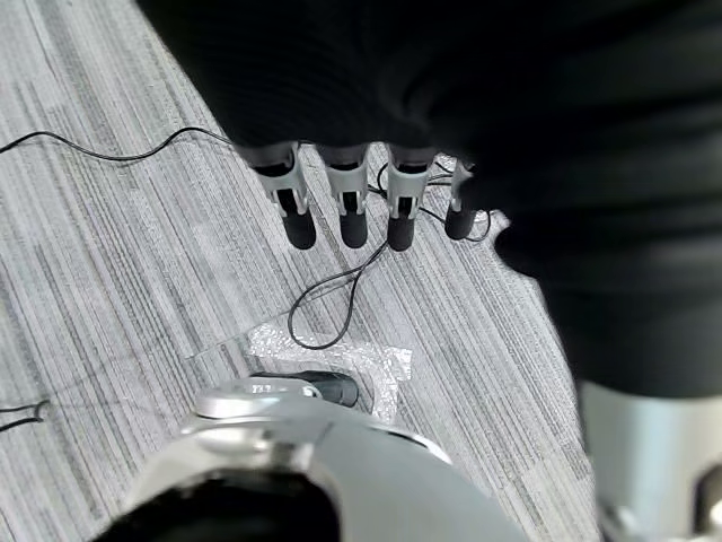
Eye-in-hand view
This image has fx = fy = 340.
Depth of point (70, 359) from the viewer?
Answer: 55.0 cm
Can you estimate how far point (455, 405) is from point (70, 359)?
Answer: 64.5 cm
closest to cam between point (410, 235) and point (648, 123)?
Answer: point (648, 123)
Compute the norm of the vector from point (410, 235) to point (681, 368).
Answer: 14.7 cm
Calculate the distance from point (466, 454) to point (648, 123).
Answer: 65.2 cm
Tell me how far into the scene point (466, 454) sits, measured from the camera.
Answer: 59.8 cm
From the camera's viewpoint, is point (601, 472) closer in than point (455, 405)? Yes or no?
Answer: yes
